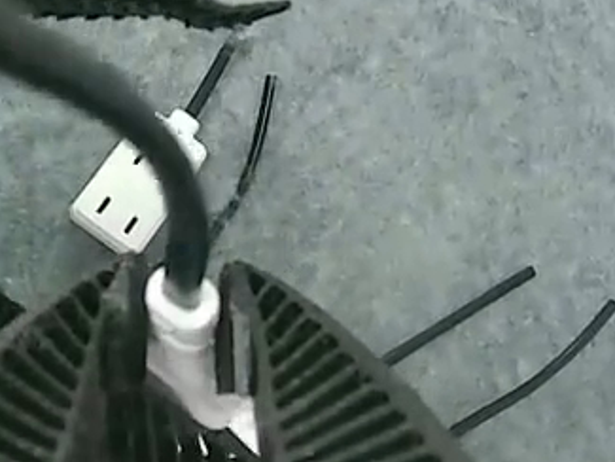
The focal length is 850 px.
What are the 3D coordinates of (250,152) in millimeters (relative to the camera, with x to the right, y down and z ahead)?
(-22, -31, 330)

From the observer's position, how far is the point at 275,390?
0.344 ft

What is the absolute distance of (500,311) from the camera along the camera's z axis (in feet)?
1.160

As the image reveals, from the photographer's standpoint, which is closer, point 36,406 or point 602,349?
point 36,406

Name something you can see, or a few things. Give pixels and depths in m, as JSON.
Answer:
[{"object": "white outlet socket", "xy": [125, 199], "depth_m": 0.304}, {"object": "white two-prong plug", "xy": [188, 349], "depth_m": 0.124}]

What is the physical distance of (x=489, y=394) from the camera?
34.9 centimetres

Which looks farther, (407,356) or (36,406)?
(407,356)

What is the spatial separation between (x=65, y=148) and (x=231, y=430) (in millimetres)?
201

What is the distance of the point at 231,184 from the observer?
0.330 m

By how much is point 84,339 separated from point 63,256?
213 millimetres

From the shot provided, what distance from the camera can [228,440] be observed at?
142 millimetres

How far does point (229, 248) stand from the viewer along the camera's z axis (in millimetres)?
328

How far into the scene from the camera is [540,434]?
13.93 inches

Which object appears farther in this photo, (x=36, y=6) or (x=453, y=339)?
(x=453, y=339)

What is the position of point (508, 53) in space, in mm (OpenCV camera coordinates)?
(85, -75, 366)

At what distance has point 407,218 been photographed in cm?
34.6

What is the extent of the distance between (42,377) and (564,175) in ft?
1.003

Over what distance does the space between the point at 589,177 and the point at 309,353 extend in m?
0.289
